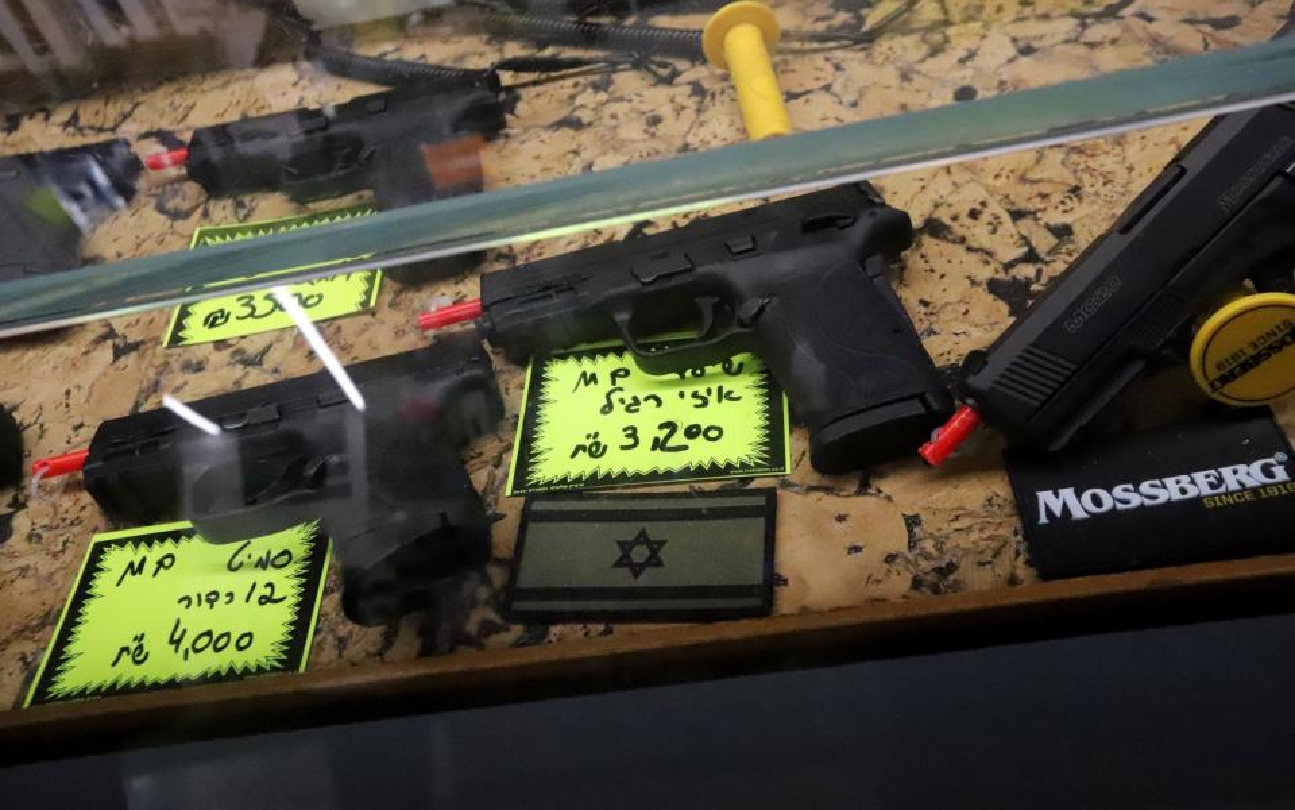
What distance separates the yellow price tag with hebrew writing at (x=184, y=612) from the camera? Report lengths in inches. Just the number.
18.0
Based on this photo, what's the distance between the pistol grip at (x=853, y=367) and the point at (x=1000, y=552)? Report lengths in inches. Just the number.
3.2
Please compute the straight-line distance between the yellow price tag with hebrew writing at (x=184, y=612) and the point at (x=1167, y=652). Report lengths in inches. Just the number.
13.3
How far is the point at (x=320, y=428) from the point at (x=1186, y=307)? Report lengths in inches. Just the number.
11.9
